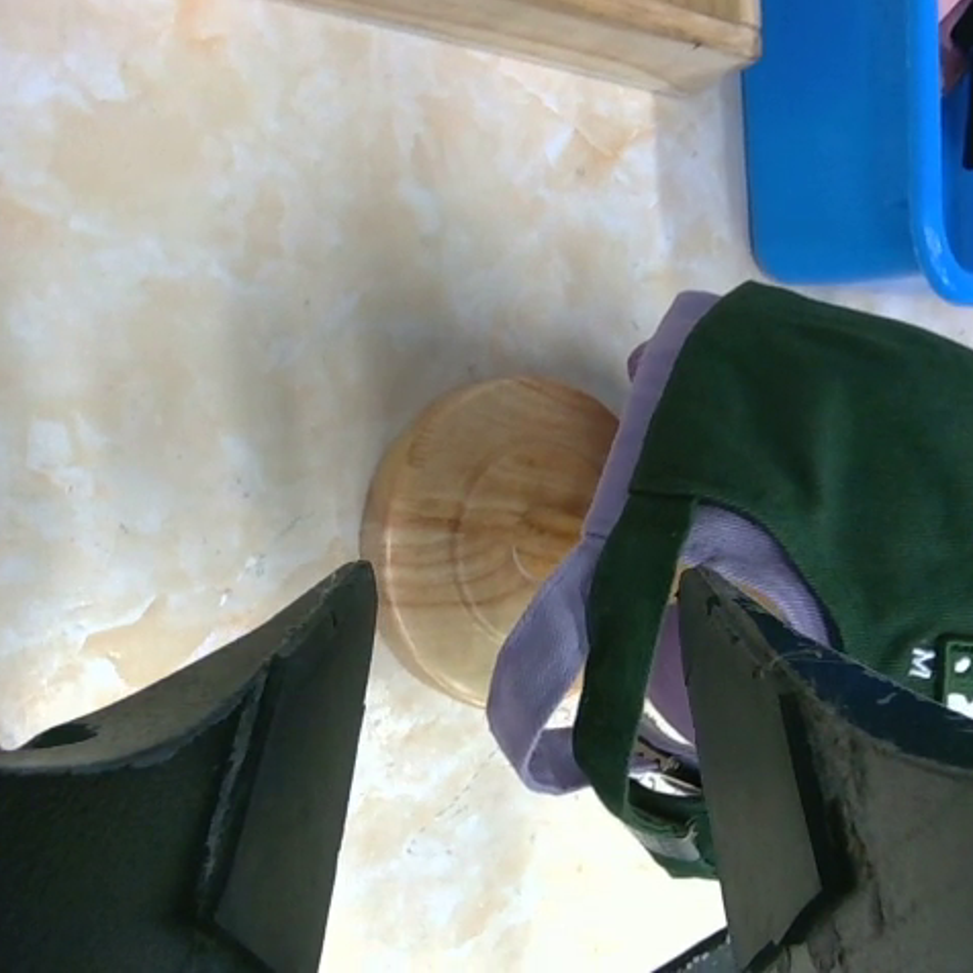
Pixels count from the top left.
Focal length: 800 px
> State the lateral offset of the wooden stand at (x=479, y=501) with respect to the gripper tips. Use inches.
left 0.8 in
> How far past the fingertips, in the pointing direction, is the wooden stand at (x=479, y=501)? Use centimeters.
13.3 cm
